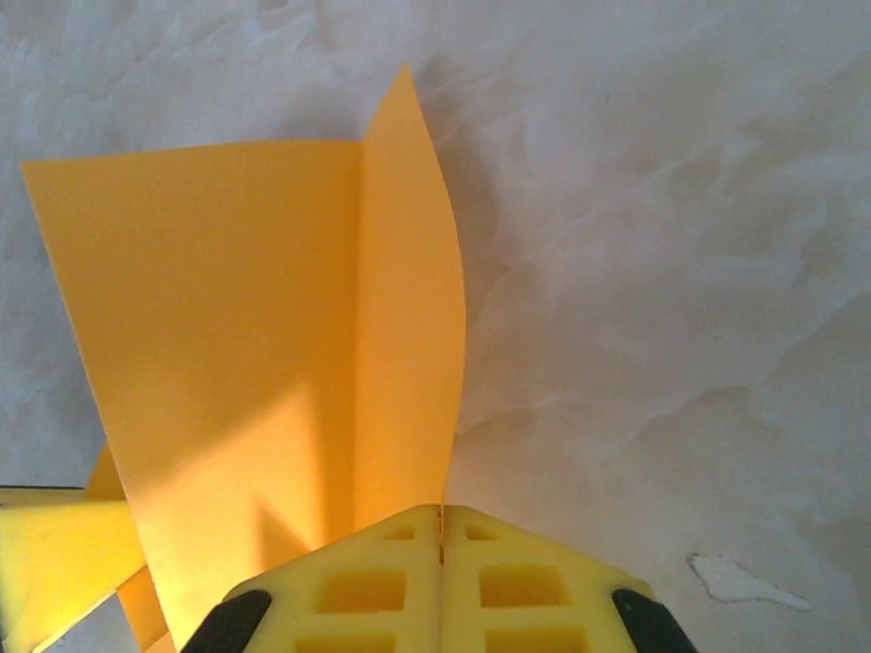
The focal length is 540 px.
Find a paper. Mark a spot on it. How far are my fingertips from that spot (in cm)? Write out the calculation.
Where the fingertips would meet: pixel (439, 534), depth ≈ 9.3 cm
Paper: pixel (242, 282), depth ≈ 11.9 cm
Forward = object depth - fingertip depth = 11.9 - 9.3 = 2.6 cm
Right of the fingertips ≈ -4.4 cm
Down from the fingertips ≈ -4.6 cm
Straight-line distance = √(forward² + right² + down²) = √(2.6² + (-4.4)² + (-4.6)²) = 6.9 cm
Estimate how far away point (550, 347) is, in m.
0.10
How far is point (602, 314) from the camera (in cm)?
10.0
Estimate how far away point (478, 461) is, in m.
0.11
